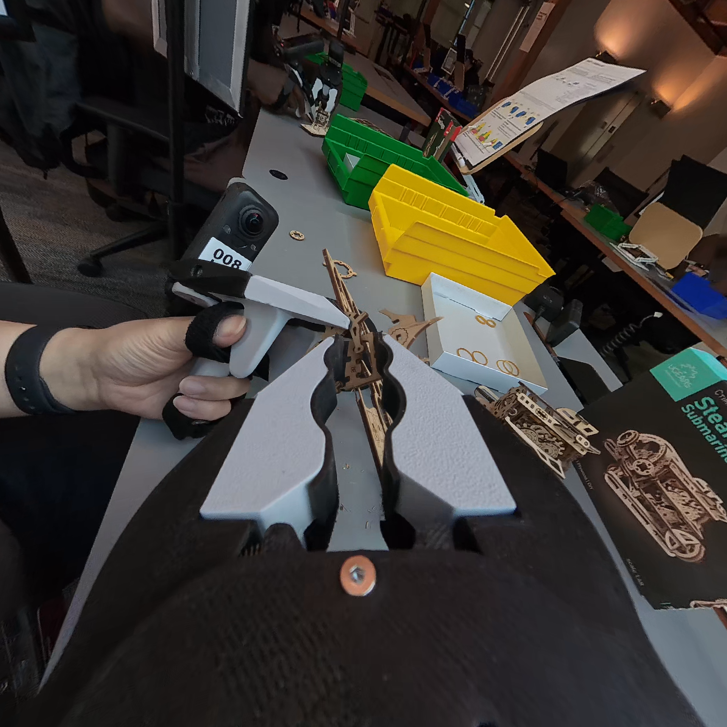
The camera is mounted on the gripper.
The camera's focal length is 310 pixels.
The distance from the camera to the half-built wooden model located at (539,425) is 30.2 cm.
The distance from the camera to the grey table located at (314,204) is 57.4 cm.
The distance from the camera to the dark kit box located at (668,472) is 30.1 cm.
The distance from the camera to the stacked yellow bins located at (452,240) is 45.3 cm.
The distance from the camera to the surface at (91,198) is 134.5 cm.
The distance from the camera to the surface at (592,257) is 193.9 cm.
